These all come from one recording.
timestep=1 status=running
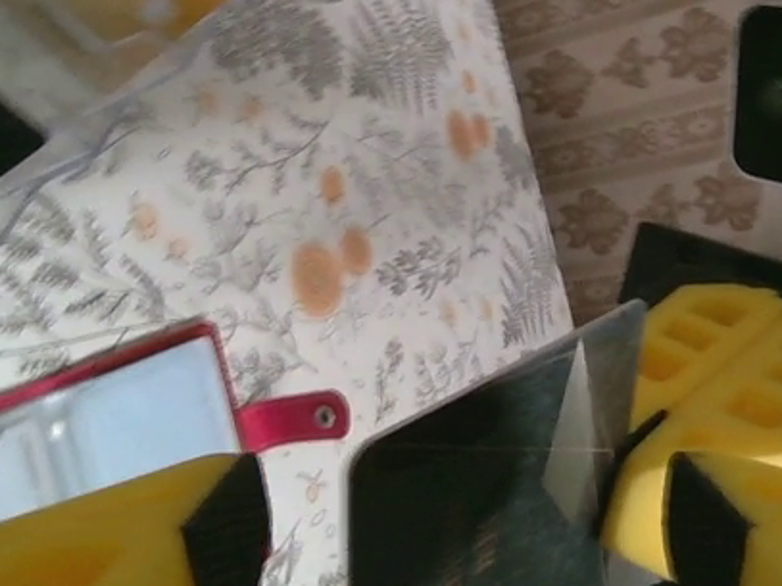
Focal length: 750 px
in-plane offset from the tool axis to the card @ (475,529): right by 0.001 m, then down by 0.004 m
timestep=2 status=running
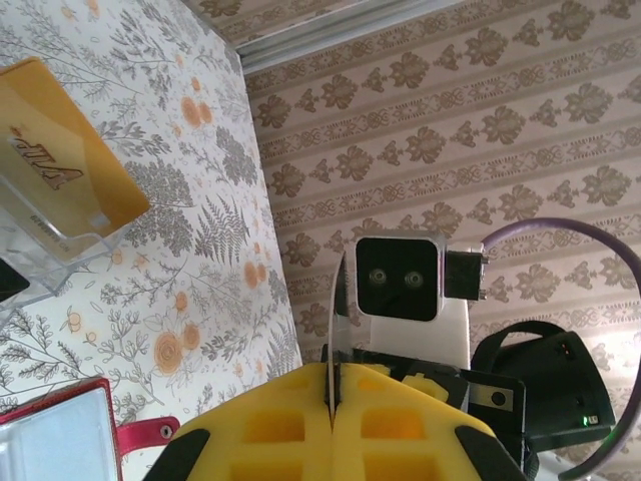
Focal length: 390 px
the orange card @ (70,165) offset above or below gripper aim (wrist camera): up by 0.022 m
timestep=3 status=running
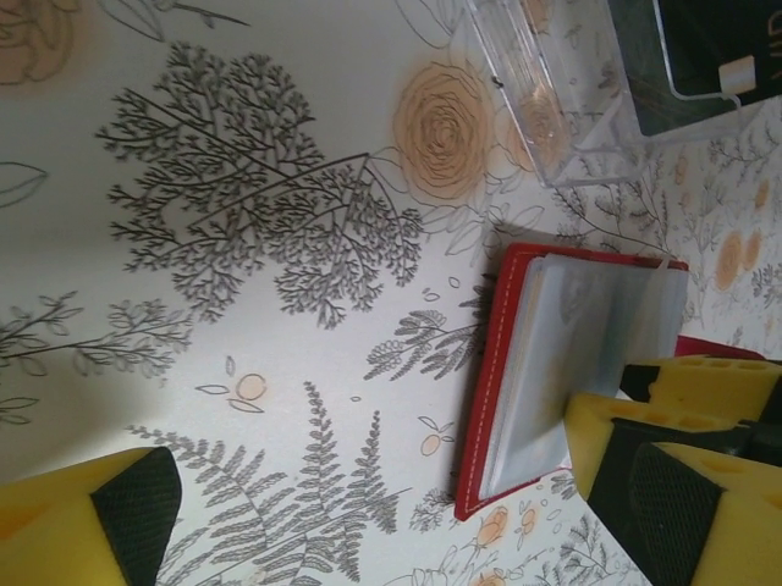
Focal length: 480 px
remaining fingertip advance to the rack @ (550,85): 0.110 m
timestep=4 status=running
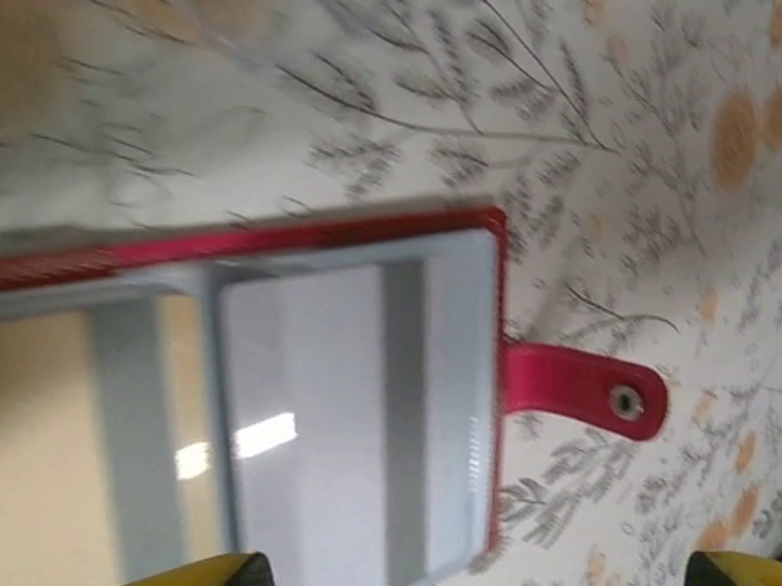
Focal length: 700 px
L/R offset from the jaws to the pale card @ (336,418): left by 0.031 m
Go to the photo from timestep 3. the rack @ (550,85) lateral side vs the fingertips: right
